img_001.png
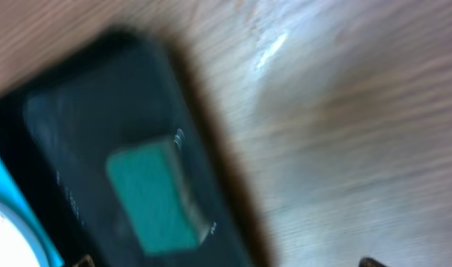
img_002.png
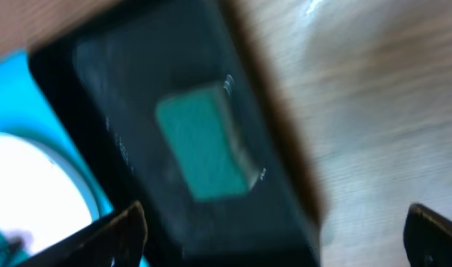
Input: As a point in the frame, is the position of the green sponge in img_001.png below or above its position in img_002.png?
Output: Below.
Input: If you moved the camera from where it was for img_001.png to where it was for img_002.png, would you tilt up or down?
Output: Down.
